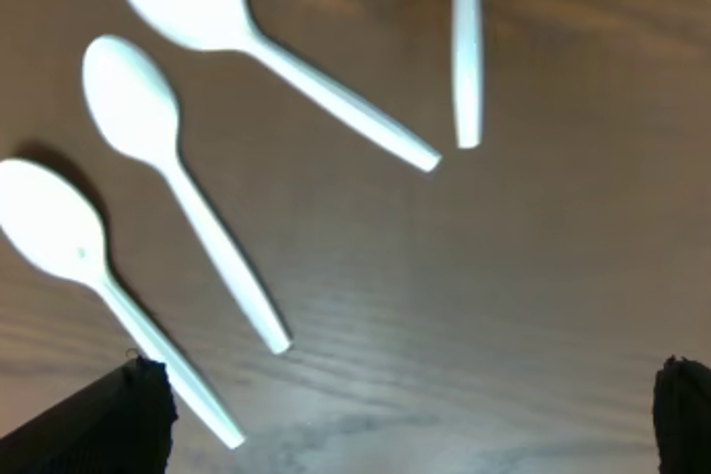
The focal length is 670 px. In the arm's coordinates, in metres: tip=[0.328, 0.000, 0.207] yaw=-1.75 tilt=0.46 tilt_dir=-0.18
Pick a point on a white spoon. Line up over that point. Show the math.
White spoon: pixel (126, 89)
Spot straight below the gripper: (402, 234)
Error right in the picture ≈ -0.128 m
Error up in the picture ≈ 0.066 m
Picture right, in the arm's axes = (cos(yaw), sin(yaw)) = (cos(-1.75), sin(-1.75)) = (-0.178, -0.984)
Picture up, in the arm's axes = (-sin(yaw), cos(yaw)) = (0.984, -0.178)
Move = error right × picture right + error up × picture up = -0.128 × (-0.178, -0.984) + 0.066 × (0.984, -0.178) = (0.088, 0.114) m
Target = tip + move = (0.328, 0.000) + (0.088, 0.114) = (0.416, 0.114) m
Length of the move = √(0.088² + 0.114²) = 0.144 m
Lined up before moving (within 0.02 m)? 0.144 ≥ 0.02, so no
